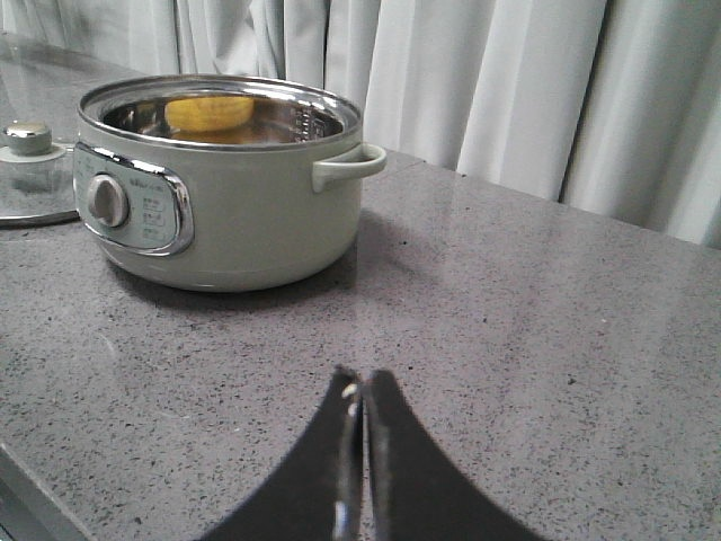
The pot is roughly 23 cm across.
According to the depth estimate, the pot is 39 cm from the camera.
